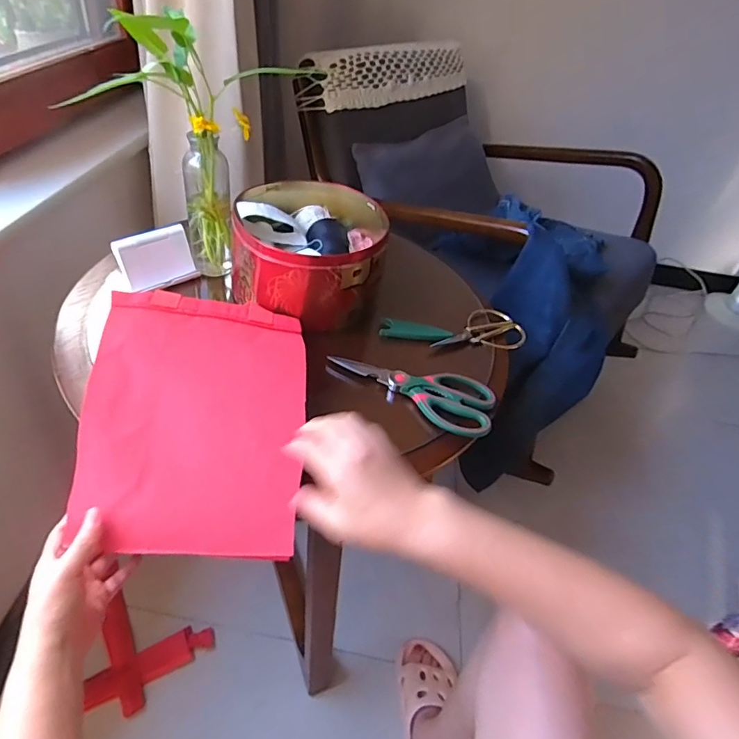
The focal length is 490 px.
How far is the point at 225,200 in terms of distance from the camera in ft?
2.062

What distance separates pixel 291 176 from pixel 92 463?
869 mm

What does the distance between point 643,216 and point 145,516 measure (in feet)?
4.641

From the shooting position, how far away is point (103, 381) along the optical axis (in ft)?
1.483

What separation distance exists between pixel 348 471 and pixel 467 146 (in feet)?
3.885

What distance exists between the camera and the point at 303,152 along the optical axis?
1087mm

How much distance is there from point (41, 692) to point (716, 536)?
142.1 cm

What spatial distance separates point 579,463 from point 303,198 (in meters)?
1.012

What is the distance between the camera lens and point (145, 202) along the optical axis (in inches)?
35.15

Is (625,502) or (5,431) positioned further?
(625,502)

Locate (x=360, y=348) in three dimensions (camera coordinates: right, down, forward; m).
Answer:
(-0.014, -0.029, 0.653)

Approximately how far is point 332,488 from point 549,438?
1.062 m

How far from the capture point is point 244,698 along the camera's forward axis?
33.85 inches

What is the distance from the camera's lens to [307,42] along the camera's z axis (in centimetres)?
165.4

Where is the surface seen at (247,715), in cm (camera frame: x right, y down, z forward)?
(-21.0, 58.5, 84.7)

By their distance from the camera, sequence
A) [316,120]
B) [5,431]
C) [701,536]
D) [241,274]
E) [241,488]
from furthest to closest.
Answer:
[701,536] > [316,120] > [5,431] > [241,274] > [241,488]

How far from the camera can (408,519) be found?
1.225 feet

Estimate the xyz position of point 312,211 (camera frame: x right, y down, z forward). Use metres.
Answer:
(-0.085, -0.230, 0.694)

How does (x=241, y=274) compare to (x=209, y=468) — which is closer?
(x=209, y=468)

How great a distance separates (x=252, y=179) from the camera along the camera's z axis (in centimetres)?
93.8

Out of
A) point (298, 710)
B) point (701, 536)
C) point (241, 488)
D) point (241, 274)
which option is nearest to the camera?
point (241, 488)

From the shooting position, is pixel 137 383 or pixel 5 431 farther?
pixel 5 431

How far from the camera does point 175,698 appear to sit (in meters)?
0.828
